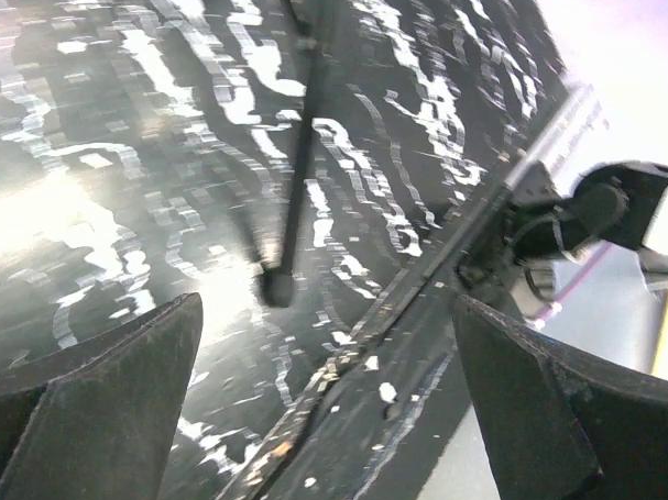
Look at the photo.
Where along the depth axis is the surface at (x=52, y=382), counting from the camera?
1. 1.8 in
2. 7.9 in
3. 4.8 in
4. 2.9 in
4.
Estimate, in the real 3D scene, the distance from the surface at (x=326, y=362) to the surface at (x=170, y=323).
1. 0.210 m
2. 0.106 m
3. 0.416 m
1.
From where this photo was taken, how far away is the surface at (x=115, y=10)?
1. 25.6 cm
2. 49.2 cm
1.
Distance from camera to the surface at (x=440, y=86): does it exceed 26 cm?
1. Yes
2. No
1.
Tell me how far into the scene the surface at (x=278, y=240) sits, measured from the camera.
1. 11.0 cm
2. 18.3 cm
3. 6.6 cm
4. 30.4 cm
4.
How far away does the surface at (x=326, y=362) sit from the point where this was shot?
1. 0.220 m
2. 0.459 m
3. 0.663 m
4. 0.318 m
4.
